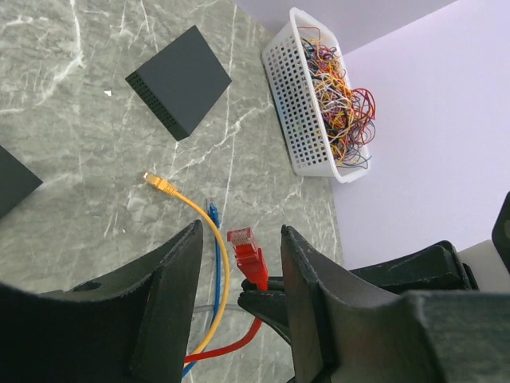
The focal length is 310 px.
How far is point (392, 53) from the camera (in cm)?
77.8
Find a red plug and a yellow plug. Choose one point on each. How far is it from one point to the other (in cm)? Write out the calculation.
Red plug: at (250, 261), depth ≈ 16.1 cm
Yellow plug: at (158, 183), depth ≈ 37.5 cm
Offset across the image ≈ 12.3 cm
Depth offset = 37.5 - 16.1 = 21.4 cm
Distance = √(offset across the image² + depth offset²) = √(12.3² + 21.4²) = 24.7 cm
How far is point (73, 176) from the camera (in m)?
0.305
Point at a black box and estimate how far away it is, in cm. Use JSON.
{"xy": [183, 80], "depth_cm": 41.9}
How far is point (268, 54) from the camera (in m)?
0.636
